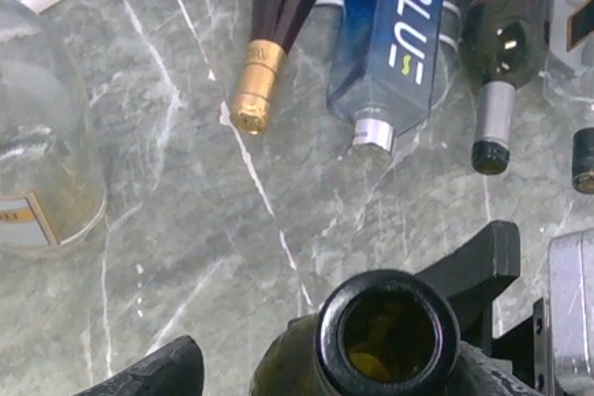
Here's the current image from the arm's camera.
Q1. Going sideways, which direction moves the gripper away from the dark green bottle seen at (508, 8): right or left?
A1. left

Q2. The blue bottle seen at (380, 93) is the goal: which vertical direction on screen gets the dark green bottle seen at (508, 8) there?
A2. down

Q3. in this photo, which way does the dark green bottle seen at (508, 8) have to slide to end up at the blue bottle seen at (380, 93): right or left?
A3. left

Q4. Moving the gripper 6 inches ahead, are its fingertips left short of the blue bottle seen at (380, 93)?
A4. yes

